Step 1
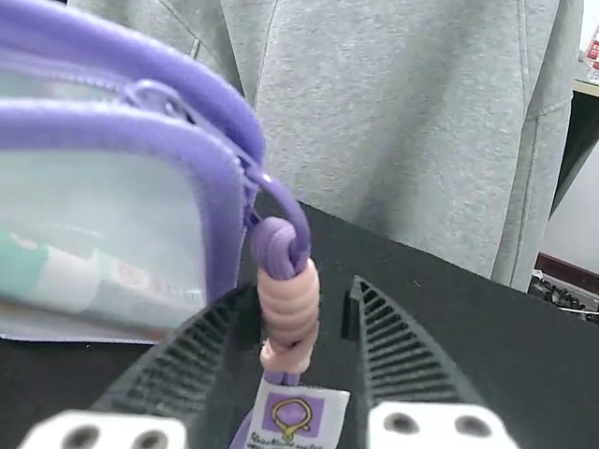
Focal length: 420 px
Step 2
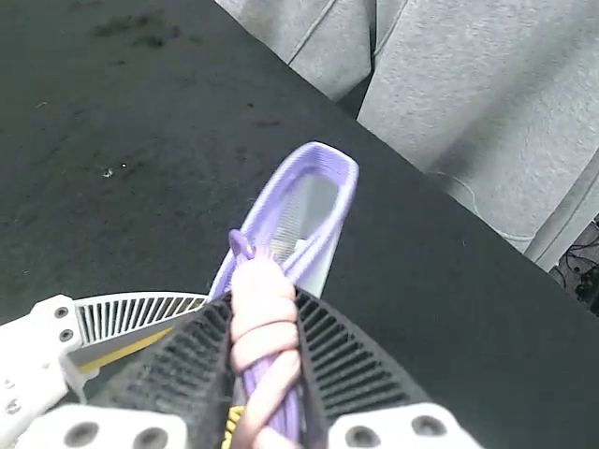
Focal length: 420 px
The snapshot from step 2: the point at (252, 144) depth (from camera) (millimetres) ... 462
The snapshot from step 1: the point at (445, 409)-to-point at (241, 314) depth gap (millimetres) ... 35
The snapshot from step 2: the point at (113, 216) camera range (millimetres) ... 403
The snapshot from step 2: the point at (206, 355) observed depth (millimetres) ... 98
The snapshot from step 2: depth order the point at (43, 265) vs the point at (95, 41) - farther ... point at (95, 41)
